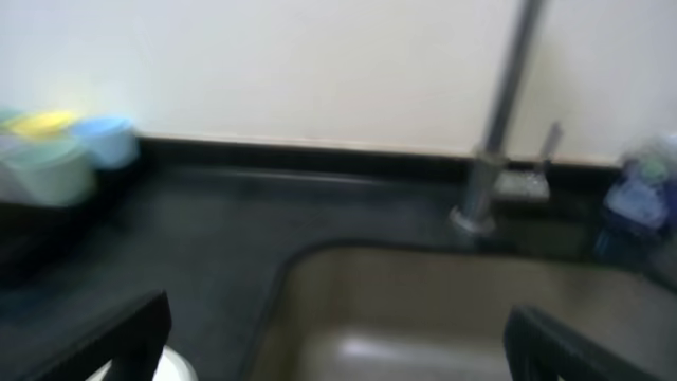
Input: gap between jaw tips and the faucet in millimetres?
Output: 366 mm
